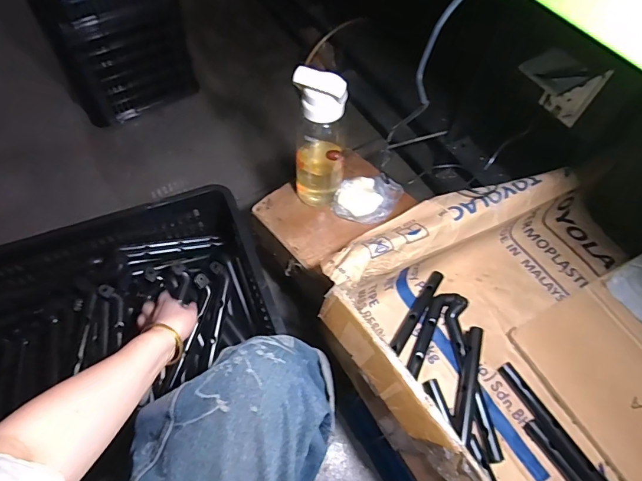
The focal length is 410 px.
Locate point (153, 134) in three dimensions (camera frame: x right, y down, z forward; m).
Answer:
(-0.505, -0.319, 1.203)

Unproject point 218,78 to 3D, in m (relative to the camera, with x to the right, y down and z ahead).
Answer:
(-0.336, -0.529, 1.310)

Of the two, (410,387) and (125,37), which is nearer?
(410,387)

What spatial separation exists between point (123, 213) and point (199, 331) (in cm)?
25.6

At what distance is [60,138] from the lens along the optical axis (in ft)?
3.949

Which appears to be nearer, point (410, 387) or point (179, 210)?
point (410, 387)

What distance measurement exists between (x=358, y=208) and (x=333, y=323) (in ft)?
0.869

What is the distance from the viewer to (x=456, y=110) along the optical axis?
0.943 m

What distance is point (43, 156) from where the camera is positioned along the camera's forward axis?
45.37 inches

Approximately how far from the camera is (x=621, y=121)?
0.654 meters

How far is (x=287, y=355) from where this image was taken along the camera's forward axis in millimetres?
466

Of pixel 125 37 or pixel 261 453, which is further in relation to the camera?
pixel 125 37

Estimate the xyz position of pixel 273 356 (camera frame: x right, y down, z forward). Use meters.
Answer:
(-0.053, 0.130, 0.453)

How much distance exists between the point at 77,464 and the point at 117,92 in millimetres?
1081

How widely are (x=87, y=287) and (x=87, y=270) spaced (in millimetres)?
85

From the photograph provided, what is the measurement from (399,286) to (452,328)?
0.110 m

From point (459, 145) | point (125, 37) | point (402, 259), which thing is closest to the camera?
point (402, 259)

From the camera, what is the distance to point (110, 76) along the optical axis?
112.4 centimetres

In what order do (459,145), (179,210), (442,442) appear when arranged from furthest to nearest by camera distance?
(459,145) → (179,210) → (442,442)

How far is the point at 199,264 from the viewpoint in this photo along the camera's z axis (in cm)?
80.4

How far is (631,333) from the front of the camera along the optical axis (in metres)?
0.701

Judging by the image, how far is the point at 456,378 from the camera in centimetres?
66.5

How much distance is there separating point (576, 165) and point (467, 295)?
27.8cm
